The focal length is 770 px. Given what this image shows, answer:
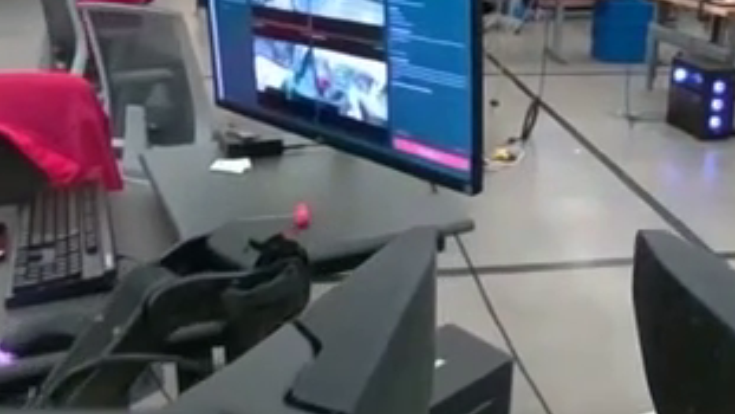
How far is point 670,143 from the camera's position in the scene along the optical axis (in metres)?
4.855

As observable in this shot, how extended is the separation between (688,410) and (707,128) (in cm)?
539.6

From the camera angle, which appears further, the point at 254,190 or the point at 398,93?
the point at 254,190

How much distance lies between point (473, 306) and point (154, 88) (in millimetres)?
1472

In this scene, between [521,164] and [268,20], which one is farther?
[521,164]

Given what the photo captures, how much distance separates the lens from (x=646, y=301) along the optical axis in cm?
9.5

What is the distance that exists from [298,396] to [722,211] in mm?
4230

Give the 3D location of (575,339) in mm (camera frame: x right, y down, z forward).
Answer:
(782, 492, 2850)

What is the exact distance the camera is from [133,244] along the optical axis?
1.401m

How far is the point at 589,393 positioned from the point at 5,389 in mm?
1933

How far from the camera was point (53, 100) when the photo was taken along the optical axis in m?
1.696

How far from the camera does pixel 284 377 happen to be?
0.068 m

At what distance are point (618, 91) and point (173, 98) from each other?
4.167 meters

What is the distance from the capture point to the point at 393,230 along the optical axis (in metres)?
1.292

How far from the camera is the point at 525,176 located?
14.357 feet

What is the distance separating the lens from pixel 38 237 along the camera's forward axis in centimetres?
139.5

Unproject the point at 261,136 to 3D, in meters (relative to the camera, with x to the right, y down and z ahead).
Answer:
(-0.219, -0.153, 1.650)

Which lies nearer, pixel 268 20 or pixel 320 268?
pixel 320 268

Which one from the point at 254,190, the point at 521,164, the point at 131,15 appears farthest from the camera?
the point at 521,164

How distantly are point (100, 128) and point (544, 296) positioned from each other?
200.2 cm

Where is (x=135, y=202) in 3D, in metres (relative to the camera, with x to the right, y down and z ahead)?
(-0.449, -0.014, 1.579)

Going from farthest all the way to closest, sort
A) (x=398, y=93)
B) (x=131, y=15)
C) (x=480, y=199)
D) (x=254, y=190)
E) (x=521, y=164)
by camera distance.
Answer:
1. (x=521, y=164)
2. (x=480, y=199)
3. (x=131, y=15)
4. (x=254, y=190)
5. (x=398, y=93)

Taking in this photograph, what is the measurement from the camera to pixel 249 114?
59.38 inches
